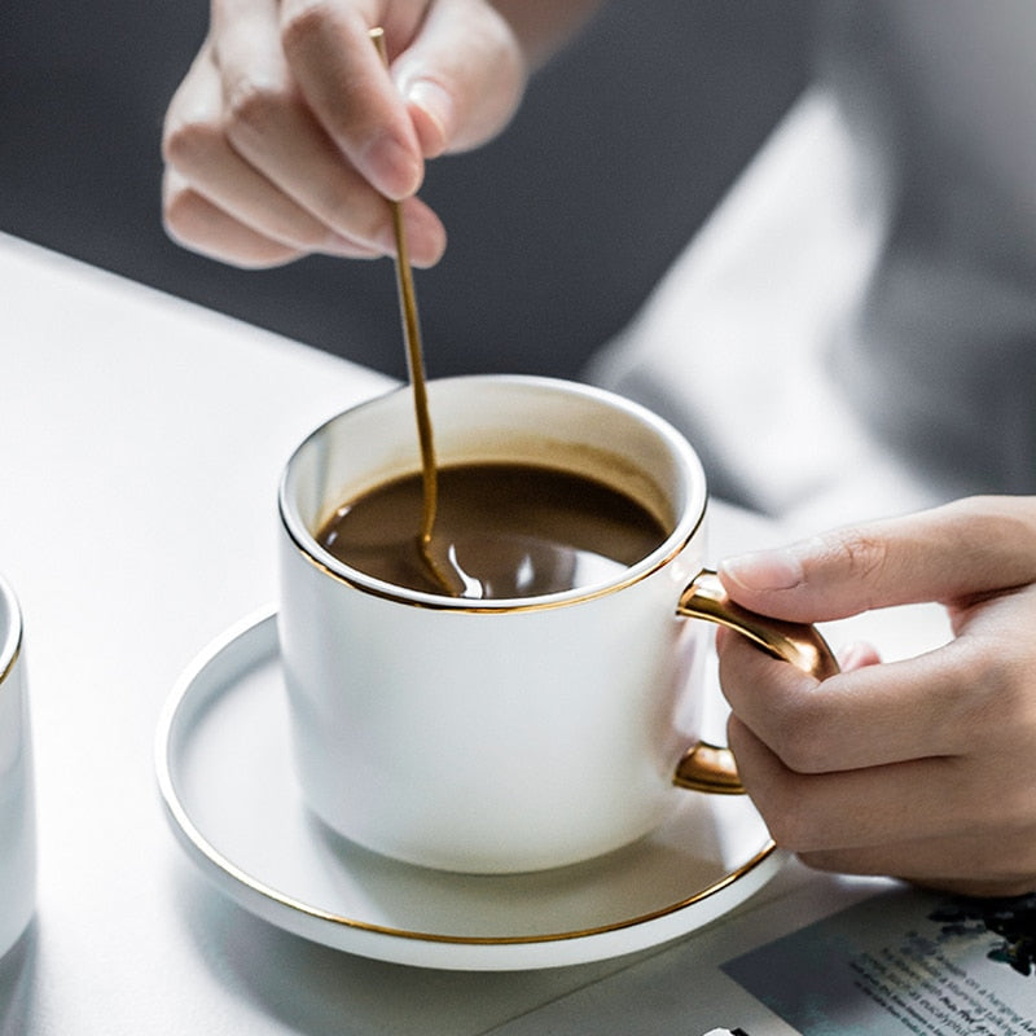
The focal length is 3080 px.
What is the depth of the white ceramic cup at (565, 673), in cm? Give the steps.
Edge pixels: (281, 655), (832, 655)
Actual size ≈ 11.2 cm
Apparent size = 832 - 281 = 551 px
Distance from the camera = focal length · actual size / apparent size = 3080 · 11.2 / 551 = 62.6 cm
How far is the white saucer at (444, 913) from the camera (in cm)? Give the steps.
Edge pixels: (171, 696), (728, 914)
Actual size ≈ 12.4 cm
Apparent size = √((728 - 171)² + (914 - 696)²) = 598 px
Distance from the camera = focal length · actual size / apparent size = 3080 · 12.4 / 598 = 63.9 cm
